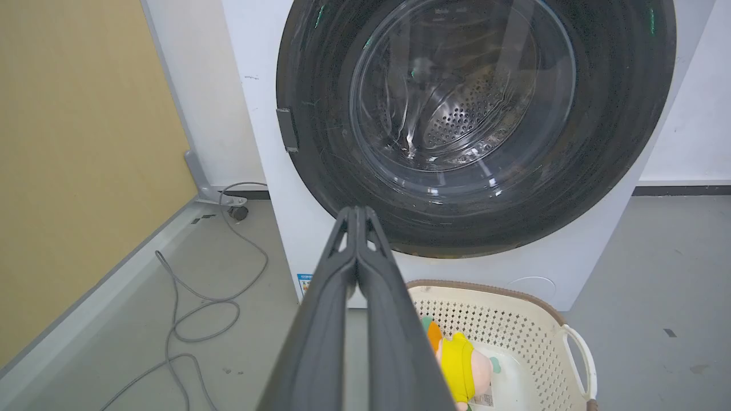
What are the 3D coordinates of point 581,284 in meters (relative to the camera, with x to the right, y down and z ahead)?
(0.446, 0.178, 0.558)

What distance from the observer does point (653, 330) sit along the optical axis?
577 mm

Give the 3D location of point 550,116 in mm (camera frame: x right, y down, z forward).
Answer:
(275, -120, 404)

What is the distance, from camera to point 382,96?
428 mm

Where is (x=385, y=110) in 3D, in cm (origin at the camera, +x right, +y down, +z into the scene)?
(3.3, -13.8, 44.2)

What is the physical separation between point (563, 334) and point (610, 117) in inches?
13.47

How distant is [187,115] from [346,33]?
0.902 meters

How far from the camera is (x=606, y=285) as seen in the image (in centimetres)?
68.9

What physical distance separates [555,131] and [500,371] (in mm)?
460

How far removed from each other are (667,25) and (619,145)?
142 mm

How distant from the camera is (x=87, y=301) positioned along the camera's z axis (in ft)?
2.303

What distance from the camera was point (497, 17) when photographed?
350mm

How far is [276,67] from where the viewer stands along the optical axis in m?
0.381

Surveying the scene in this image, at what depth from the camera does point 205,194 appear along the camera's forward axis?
1.101 meters

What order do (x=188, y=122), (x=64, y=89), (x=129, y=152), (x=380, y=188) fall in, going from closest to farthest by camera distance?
(x=380, y=188), (x=64, y=89), (x=129, y=152), (x=188, y=122)

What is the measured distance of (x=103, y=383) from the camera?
56.9 centimetres

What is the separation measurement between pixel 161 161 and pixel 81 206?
0.282 meters

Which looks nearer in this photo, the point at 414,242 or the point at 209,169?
the point at 414,242

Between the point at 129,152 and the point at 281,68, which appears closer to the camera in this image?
the point at 281,68

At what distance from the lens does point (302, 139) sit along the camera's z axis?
1.337 feet

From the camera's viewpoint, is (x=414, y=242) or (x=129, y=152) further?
(x=129, y=152)

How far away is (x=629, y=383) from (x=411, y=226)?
1.725ft

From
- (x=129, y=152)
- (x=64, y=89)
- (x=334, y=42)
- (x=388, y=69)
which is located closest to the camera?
(x=334, y=42)
